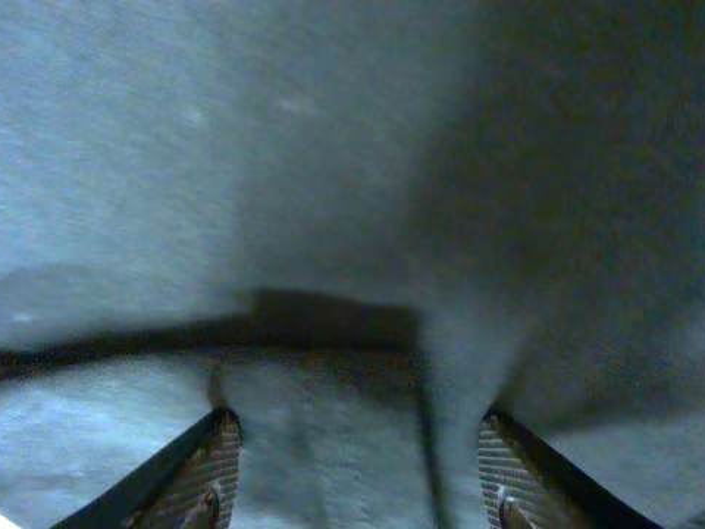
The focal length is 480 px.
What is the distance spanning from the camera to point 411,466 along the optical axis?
0.106 m

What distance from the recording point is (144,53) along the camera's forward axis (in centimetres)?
7.5

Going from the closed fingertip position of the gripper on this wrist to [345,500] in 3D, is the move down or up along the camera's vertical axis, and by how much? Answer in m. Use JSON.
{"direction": "down", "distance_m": 0.022}

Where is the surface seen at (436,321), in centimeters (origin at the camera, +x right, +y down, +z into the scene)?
(1.5, 1.0, 8.6)

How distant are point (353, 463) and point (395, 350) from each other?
0.034m

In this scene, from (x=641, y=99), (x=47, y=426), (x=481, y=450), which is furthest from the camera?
(x=47, y=426)

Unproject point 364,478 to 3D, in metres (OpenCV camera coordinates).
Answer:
(0.003, 0.049, 0.110)

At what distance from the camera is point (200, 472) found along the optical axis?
76 mm

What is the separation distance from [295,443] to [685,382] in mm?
76

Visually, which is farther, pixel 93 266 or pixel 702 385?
pixel 93 266

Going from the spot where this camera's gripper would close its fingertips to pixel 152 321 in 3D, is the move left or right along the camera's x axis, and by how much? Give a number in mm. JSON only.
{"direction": "left", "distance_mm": 44}

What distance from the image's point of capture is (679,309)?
2.91 inches

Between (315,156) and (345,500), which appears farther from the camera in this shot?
(345,500)

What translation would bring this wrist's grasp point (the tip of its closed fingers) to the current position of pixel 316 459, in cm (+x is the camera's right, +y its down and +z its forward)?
(-0.9, 1.0, 1.3)

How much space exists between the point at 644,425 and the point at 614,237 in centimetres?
3.9

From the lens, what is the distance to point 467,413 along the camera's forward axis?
95 mm

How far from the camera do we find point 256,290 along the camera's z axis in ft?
0.303

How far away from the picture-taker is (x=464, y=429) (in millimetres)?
98

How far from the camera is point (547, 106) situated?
0.065m

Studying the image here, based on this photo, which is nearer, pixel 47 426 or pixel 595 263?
pixel 595 263

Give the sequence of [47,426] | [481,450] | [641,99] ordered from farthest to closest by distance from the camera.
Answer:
[47,426] > [481,450] > [641,99]

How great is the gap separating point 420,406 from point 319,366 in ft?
0.073

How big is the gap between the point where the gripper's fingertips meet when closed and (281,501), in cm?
3.6

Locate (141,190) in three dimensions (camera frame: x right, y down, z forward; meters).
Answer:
(-0.039, -0.014, 0.088)

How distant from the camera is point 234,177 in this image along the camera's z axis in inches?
3.25

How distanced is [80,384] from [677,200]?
0.124 meters

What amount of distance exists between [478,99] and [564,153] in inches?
0.57
